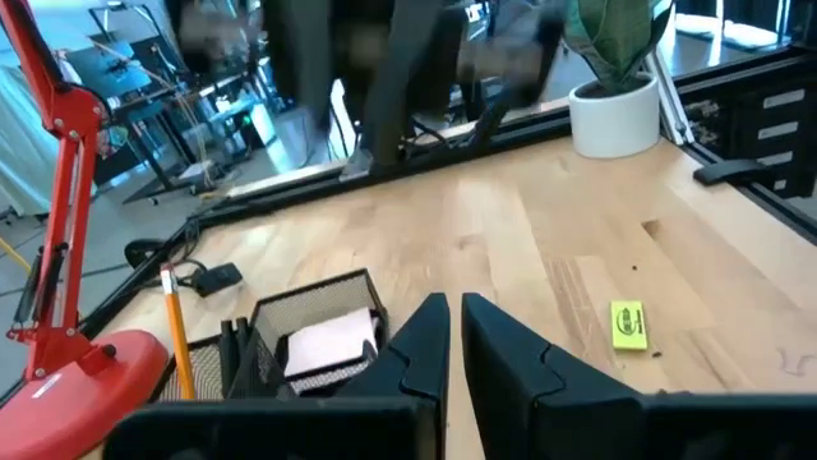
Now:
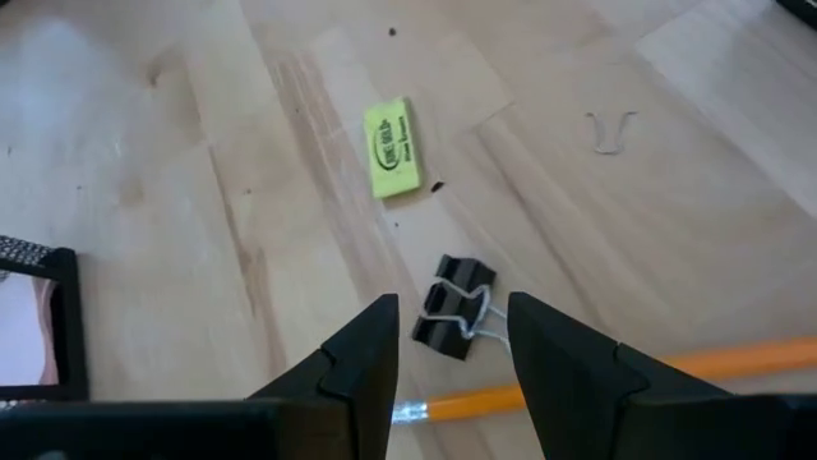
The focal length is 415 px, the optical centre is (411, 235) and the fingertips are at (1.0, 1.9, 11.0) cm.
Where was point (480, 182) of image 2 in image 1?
[689, 361]
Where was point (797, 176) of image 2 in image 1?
out of view
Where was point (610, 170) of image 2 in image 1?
[793, 383]
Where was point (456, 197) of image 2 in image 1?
[670, 365]
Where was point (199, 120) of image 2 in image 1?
[490, 275]
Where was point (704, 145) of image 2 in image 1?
out of view
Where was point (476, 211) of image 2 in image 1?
[684, 375]
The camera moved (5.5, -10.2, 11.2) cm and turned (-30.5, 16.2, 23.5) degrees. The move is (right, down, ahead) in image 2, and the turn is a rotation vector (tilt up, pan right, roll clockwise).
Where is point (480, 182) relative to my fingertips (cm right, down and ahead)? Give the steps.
In image 1: (689, 361)
Lens distortion: small
Without the rotation = (689, 361) rotated by (30.5, -16.2, -23.5) degrees = (532, 48)
Parallax in y = 48 - 182 = -134 px
Pixels from centre = 48 - 235 = -187 px
Depth = (focal length × move down - pixels from centre × move ahead) / parallax = (415 × (-10.2) - (-187) × 11.2) / (-134) = (-4233 - (-2094.4)) / (-134) = -2138.6 / (-134) = 16.0 cm
Right of the camera = (x - centre x) × depth / focal length = (480 - 411) × 16.0 / 415 = 2.7 cm
Down from the camera = (y - centre y) × depth / focal length = (182 - 235) × 16.0 / 415 = -2.0 cm
From the fingertips = (right, down, depth) - fingertips = (2.7, -2.0, 16.0) - (1.0, 1.9, 11.0) = (1.7, -3.9, 5.0) cm
Would closing now pinch that exact spot? no
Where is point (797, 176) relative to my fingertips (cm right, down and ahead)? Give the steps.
In image 1: out of view, so can't triangulate
Estimated depth ≈ 12.5 cm
Right of the camera ≈ 11.8 cm
Down from the camera ≈ -1.8 cm
From the fingertips = (right, down, depth) - fingertips = (11.8, -1.8, 12.5) - (1.0, 1.9, 11.0) = (10.8, -3.7, 1.5) cm
Would closing now pinch that exact spot? no
